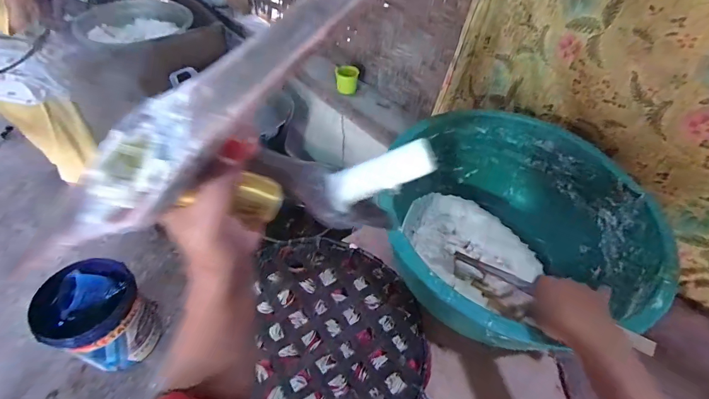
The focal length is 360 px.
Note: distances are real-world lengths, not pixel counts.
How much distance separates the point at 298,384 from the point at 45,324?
44.75 inches

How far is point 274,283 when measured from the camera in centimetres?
65.6

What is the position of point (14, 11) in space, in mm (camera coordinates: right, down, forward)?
(-1126, -624, 1206)

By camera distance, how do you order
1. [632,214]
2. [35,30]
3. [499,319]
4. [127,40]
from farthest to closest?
[127,40], [35,30], [632,214], [499,319]

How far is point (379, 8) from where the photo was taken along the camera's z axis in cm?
110.0

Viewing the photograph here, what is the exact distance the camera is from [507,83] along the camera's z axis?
2.533ft

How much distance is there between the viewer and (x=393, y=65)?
3.886 ft

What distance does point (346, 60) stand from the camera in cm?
134.7

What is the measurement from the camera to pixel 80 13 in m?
1.48

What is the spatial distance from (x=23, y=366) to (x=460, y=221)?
5.974 feet

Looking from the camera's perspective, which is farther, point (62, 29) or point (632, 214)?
point (62, 29)

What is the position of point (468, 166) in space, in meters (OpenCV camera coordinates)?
(0.251, -0.072, 0.801)

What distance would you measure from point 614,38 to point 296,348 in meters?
0.72

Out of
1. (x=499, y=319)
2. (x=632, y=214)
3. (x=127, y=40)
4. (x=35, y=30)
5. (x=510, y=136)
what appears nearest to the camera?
(x=499, y=319)

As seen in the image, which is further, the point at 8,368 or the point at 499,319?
the point at 8,368

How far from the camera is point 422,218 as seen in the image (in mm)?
714

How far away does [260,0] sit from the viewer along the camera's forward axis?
165.1 cm

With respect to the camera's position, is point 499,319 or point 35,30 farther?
point 35,30

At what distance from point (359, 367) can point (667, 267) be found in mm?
477

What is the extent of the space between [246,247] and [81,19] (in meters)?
1.75

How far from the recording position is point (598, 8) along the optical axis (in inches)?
23.36

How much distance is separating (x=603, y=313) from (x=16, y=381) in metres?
1.98

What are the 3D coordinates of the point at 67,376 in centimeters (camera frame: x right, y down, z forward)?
(-114.4, 70.4, 144.9)
